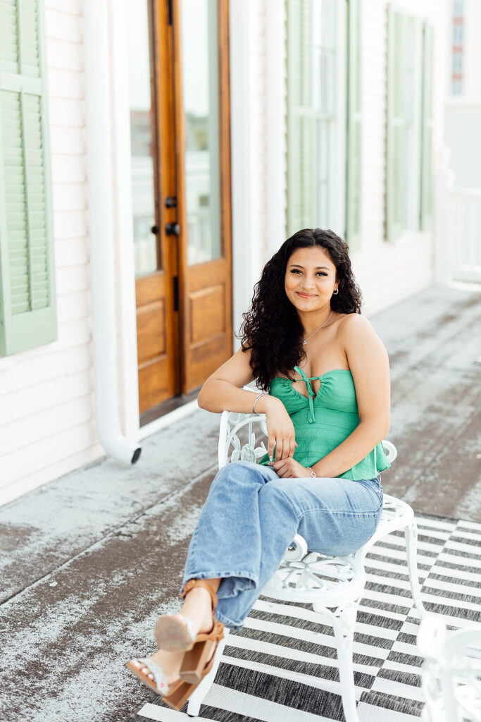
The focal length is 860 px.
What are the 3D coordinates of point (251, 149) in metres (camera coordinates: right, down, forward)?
(0.07, -1.26, 5.12)

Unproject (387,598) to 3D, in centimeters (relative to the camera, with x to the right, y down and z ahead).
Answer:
(46, 74, 266)

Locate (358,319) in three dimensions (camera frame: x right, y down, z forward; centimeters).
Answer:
(32, -11, 230)

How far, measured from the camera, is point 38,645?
2.38 m

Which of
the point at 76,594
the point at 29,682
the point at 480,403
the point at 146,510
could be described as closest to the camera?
the point at 29,682

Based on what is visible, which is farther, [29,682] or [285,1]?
[285,1]

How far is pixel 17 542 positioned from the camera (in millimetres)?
3041

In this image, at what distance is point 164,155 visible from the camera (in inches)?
176

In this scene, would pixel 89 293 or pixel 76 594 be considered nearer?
pixel 76 594

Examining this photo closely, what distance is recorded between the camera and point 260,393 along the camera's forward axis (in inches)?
93.4

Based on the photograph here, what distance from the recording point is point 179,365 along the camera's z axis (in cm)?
479

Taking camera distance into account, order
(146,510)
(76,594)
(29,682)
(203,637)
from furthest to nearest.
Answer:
(146,510), (76,594), (29,682), (203,637)

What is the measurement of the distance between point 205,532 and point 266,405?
470mm

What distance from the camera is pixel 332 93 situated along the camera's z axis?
6535 millimetres

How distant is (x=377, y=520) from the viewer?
2.16 meters

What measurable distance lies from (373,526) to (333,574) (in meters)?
0.16

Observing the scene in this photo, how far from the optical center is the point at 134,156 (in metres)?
4.41

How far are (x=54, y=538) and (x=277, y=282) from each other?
134 centimetres

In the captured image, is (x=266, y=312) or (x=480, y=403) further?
(x=480, y=403)

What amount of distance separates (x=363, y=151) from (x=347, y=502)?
5518 millimetres

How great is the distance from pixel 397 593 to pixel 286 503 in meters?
0.91

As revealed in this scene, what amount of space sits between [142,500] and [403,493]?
107cm

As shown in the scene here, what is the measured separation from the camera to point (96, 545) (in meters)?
3.02
